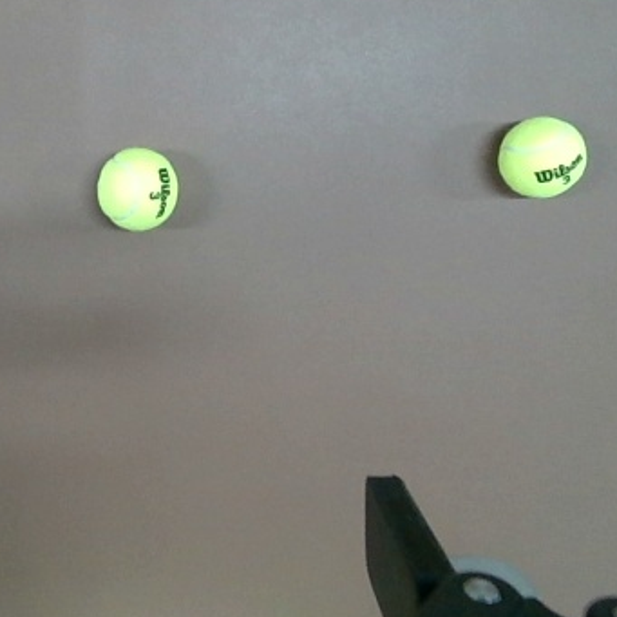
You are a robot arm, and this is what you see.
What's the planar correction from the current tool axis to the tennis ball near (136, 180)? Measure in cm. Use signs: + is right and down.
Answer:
[-4.1, -5.8]
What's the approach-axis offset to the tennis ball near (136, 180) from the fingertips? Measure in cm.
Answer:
40.3
